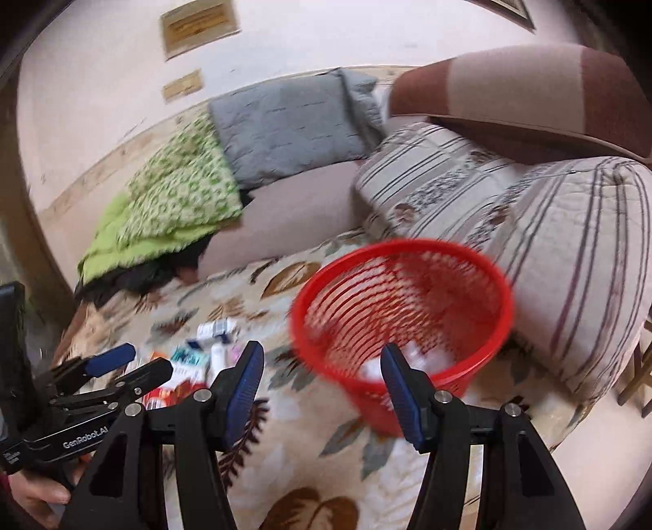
1. distance camera the red basket seen at (408, 310)
No need to be exact.
0.31 meters.
2. How far are the red basket seen at (408, 310) and the spot at (487, 277) from each other? No need to be exact.
0.12 meters.
3. I'd like to know the distance between the spot at (328, 129) and the spot at (302, 325). No need to be exact.
0.75 meters.
4. depth of the spot at (302, 325)
No need to be exact.
0.22 meters.
5. Looking at this photo, what's the depth of the spot at (139, 150)? No need to be exact.
0.72 meters.
6. how far behind the spot at (487, 277), depth-wise, is the spot at (217, 338)? No need to be exact.
0.24 meters.
7. what is distance of the spot at (328, 129) to the camera
No need to be exact.
0.73 meters.
8. Report the depth value at the spot at (352, 91). No need to be exact.
0.63 meters.
